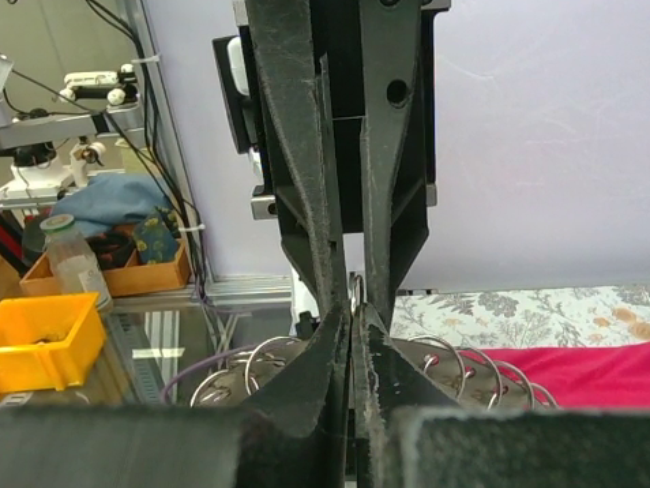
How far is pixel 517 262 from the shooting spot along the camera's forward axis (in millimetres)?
864

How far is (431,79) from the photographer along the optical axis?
0.208 meters

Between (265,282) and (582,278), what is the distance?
533 mm

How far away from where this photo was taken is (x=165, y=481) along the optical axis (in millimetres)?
32

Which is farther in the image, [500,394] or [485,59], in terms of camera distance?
[485,59]

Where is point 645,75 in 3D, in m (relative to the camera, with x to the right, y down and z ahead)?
(0.441, -0.232, 0.704)

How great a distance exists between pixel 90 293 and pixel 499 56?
0.662 m

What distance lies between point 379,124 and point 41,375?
69.7cm

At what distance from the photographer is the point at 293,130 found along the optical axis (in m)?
0.177

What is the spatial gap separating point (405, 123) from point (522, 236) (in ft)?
2.385

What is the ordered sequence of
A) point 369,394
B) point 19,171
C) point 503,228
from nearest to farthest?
1. point 369,394
2. point 503,228
3. point 19,171

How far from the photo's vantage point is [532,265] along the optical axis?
864 mm

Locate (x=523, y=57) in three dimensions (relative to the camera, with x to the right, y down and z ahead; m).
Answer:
(0.271, -0.253, 0.710)

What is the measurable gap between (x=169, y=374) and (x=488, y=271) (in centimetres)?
52.1

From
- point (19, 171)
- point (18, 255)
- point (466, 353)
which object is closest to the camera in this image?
point (466, 353)

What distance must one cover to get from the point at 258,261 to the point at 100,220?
0.333 m

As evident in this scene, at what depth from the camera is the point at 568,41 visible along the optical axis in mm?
694

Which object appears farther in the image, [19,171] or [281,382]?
[19,171]

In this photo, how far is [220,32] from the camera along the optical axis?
727 mm

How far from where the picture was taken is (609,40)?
68.7cm

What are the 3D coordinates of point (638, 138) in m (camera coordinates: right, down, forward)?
(0.456, -0.154, 0.746)

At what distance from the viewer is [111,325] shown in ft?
2.797

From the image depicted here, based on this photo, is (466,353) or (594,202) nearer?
(466,353)
